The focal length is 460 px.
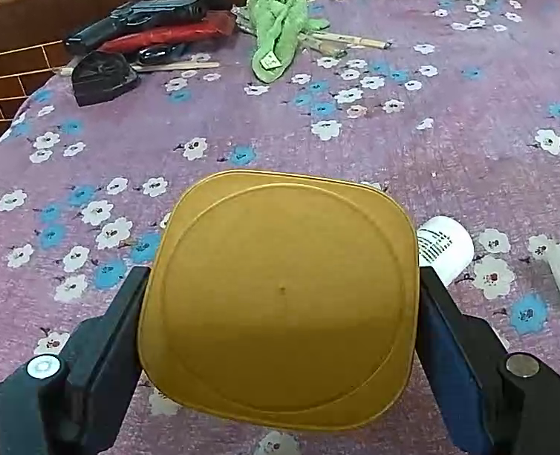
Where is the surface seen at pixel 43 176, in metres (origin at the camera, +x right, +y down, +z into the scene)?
(-0.188, -0.035, 0.327)

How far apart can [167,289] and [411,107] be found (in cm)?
29.1

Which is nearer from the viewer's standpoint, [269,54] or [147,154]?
[147,154]

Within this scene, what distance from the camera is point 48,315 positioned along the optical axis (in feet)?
0.739

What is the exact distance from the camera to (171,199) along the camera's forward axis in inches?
11.45

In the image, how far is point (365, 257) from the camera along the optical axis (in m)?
0.106

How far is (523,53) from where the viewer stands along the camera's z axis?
39.8 centimetres

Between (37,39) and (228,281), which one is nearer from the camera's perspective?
(228,281)

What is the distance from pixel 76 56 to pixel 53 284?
35.7cm

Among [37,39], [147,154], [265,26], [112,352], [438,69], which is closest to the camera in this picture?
[112,352]

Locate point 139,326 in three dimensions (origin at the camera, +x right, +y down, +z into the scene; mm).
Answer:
(-32, 24, 101)

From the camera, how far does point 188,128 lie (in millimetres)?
354

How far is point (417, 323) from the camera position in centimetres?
10.7

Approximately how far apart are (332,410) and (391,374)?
15 millimetres

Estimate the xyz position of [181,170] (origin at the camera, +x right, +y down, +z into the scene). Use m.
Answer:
(-0.069, -0.039, 0.313)

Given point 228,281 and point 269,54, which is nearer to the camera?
point 228,281

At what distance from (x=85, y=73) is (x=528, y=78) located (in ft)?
1.411

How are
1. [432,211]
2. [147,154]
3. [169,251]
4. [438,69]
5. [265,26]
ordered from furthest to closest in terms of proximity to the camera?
[265,26], [438,69], [147,154], [432,211], [169,251]

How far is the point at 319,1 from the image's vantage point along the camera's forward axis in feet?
1.827

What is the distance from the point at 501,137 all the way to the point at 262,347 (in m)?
0.272

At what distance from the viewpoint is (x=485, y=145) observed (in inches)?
11.48

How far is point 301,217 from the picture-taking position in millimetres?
110

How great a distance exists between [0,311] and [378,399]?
22.7 centimetres
